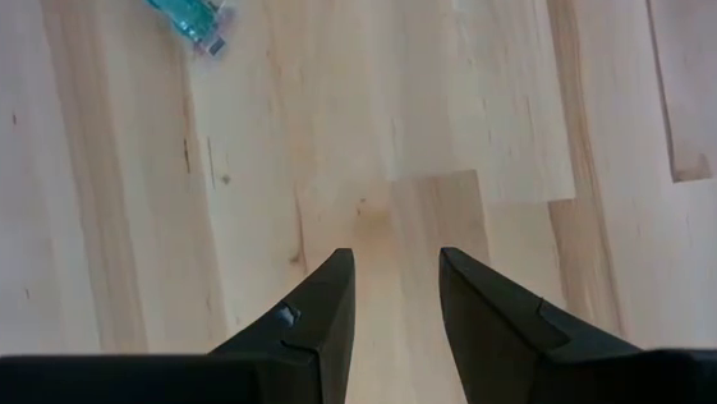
What is the distance between the camera and the surface at (x=5, y=209)?
1: 0.125 meters
2: 0.223 meters
3: 0.706 meters
4: 0.397 meters
2

Which is more close to camera, the surface at (x=357, y=262) or the surface at (x=541, y=302)?
1: the surface at (x=541, y=302)
2: the surface at (x=357, y=262)
1

Is the surface at (x=120, y=60) nearer to the point the photo was taken from than the surface at (x=578, y=326)?
1: No
2: Yes
1

If I drew a straight line from the surface at (x=541, y=302) to the surface at (x=51, y=174), how long would it be?
1: 0.125 meters
2: 0.064 meters
3: 0.033 meters
4: 0.244 meters
4

Find the distance between the surface at (x=51, y=174) and the camera.
1: 0.220 meters
2: 0.405 meters
1

Guess how far the surface at (x=145, y=180) is from the lens.
1: 0.076 meters
2: 0.128 meters
3: 0.214 meters
3

